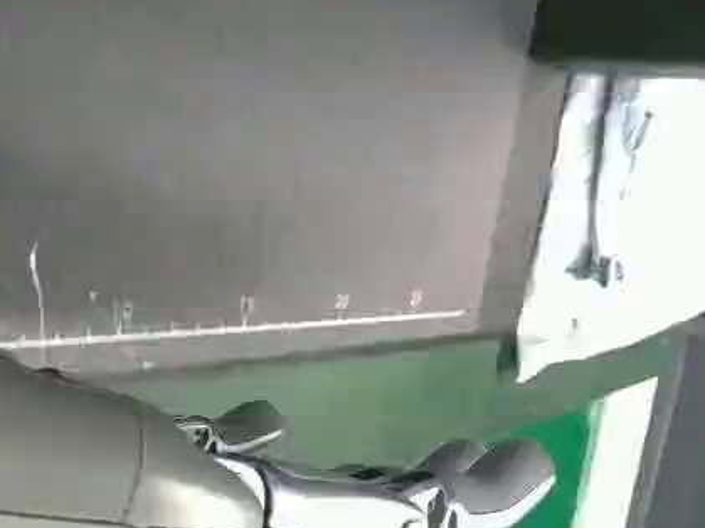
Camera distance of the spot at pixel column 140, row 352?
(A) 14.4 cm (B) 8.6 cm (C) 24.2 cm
C
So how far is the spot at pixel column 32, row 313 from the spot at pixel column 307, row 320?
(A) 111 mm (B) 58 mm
A
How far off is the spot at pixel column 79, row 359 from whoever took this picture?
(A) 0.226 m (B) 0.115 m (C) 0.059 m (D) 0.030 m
A
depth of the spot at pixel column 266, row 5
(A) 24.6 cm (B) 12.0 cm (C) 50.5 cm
A
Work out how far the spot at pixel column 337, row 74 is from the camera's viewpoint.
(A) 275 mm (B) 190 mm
A
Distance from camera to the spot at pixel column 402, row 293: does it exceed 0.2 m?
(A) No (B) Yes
B
